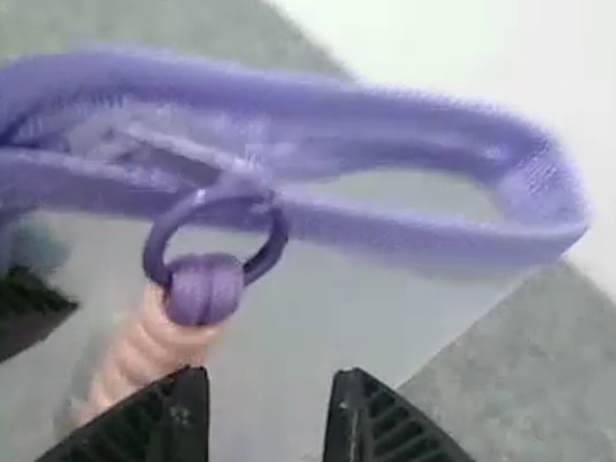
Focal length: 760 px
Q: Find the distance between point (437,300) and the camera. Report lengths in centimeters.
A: around 17 cm
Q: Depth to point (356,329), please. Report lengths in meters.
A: around 0.17 m
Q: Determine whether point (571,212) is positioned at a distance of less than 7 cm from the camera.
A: nope
